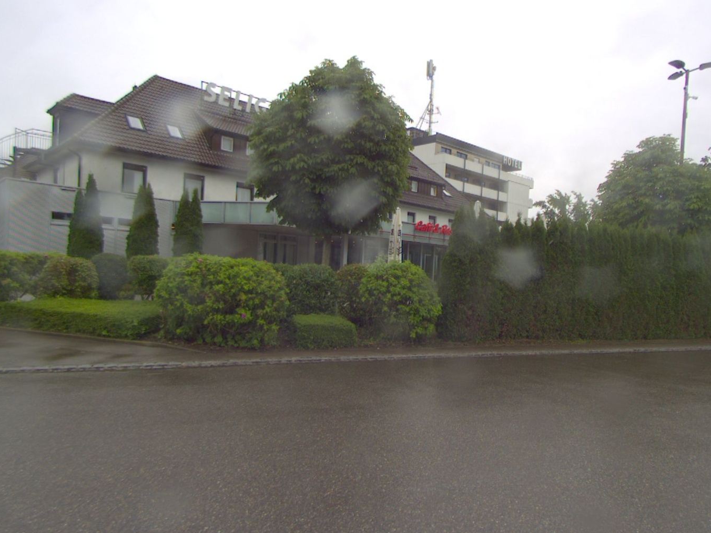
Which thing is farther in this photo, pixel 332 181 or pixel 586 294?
pixel 332 181

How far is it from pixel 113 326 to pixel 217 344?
2055mm

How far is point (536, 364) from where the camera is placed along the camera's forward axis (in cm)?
1241

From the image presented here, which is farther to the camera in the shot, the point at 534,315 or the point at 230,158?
the point at 230,158

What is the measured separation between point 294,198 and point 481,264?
601 cm

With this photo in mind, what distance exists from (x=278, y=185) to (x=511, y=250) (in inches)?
264

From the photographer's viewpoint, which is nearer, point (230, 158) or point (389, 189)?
point (389, 189)

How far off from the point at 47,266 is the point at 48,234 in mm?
8959

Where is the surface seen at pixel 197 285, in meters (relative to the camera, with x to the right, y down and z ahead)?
(-2.90, 0.33, 9.58)

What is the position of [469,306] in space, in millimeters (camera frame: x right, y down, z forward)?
(2612, 879, 11760)

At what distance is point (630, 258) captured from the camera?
13.8m

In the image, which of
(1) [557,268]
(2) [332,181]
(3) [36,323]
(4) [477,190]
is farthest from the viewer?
(4) [477,190]

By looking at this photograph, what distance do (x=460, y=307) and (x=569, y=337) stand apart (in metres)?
3.36

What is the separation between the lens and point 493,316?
11947 mm

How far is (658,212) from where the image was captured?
18.1 m

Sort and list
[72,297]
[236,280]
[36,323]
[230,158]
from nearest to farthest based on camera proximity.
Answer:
[236,280], [36,323], [72,297], [230,158]

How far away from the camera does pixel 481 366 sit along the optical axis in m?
11.6

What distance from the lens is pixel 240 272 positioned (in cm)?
956

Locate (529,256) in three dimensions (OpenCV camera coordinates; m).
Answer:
(4.20, -0.23, 12.38)

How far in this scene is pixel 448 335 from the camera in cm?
1163

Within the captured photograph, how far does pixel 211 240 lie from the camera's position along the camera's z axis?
24.4 metres

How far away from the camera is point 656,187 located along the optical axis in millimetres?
17454

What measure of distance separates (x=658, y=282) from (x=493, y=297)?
5623mm
